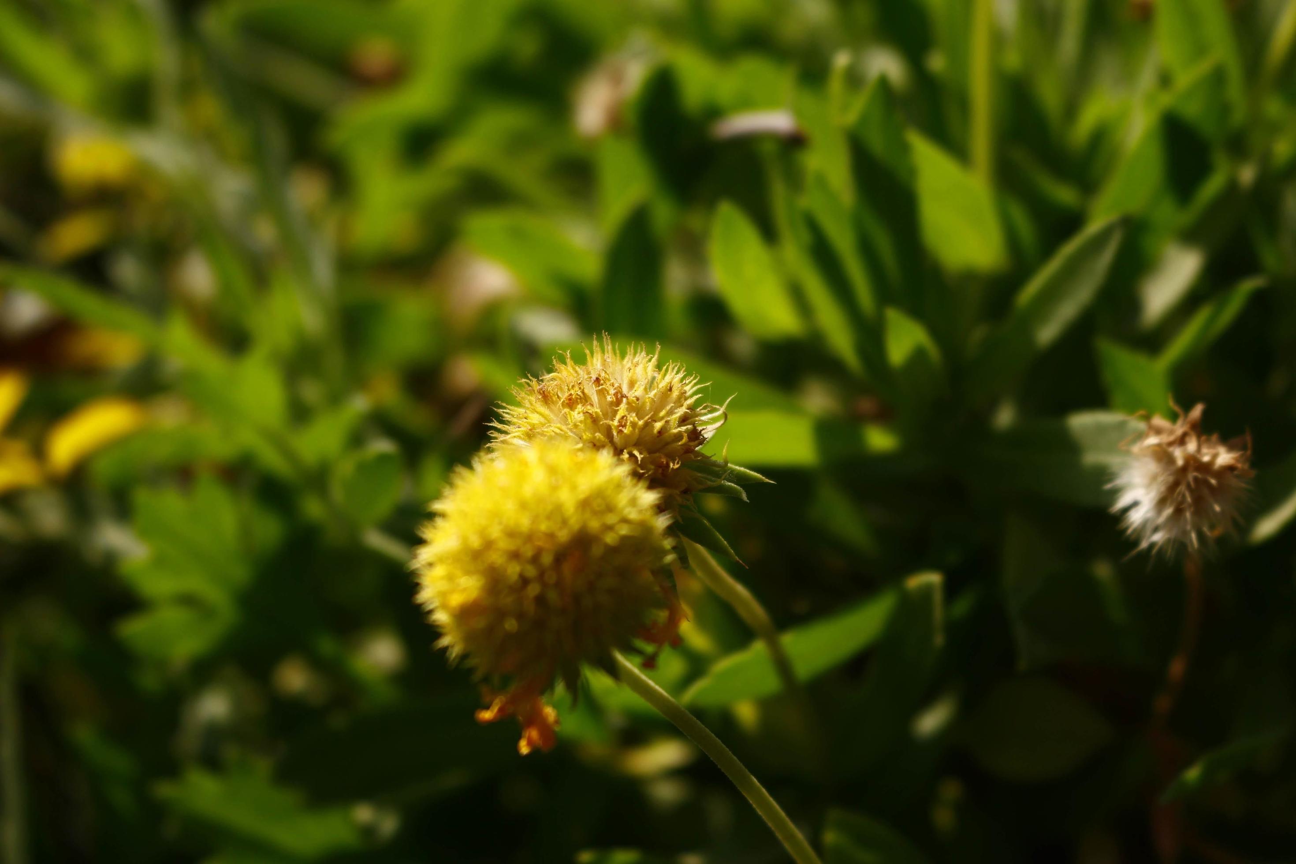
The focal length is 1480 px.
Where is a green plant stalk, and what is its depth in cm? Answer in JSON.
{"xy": [744, 610], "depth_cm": 15.8}
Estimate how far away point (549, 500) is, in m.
0.132
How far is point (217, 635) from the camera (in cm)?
21.7
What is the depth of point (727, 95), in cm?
22.1
